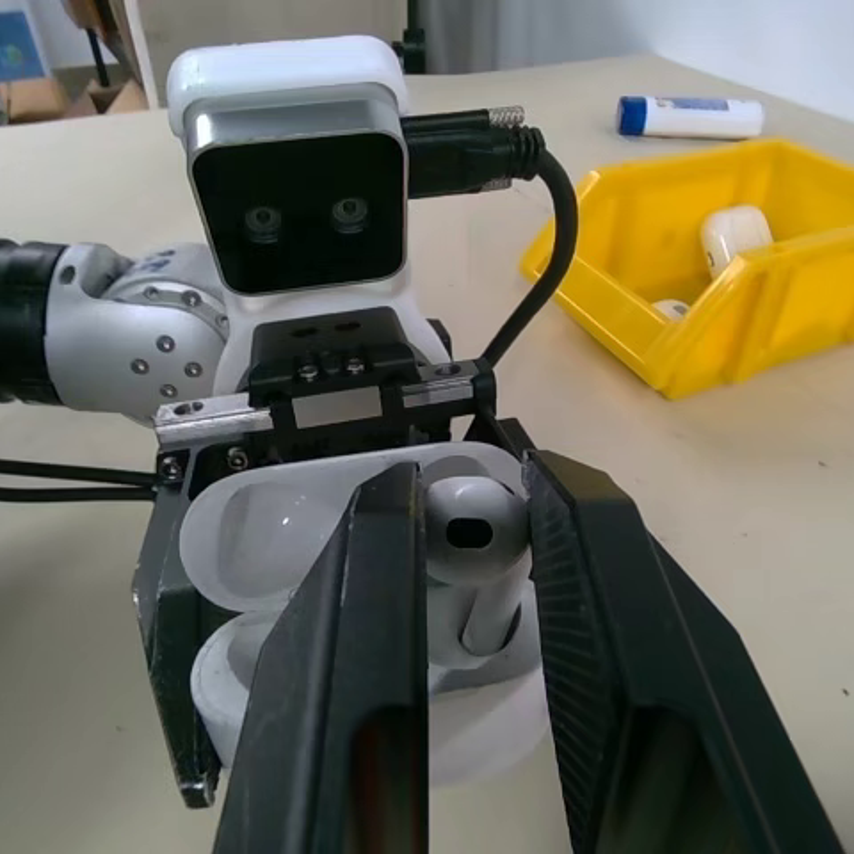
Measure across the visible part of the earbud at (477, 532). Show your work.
Actual size ≈ 1.4 cm
Edge pixels: (477, 477), (477, 582)
Size in pixels = 582 - 477 = 105 px
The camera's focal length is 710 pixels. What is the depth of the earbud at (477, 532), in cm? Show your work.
Distance = focal length * actual size / size in pixels = 710 * 1.4 / 105 = 9.5 cm
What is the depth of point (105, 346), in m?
0.227
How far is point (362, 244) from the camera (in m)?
0.156
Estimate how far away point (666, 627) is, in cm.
6.4
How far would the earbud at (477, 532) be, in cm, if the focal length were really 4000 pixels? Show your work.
Distance = focal length * actual size / size in pixels = 4000 * 1.4 / 105 = 53.3 cm
